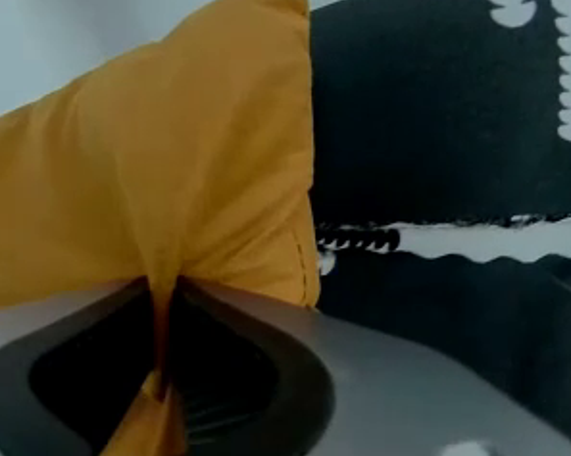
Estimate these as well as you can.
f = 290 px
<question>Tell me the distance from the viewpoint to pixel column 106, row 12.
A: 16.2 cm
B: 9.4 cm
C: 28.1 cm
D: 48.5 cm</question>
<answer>C</answer>
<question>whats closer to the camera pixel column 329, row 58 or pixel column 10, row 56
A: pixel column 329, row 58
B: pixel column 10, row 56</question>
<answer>A</answer>
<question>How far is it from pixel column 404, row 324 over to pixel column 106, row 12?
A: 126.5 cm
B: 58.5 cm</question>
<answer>B</answer>
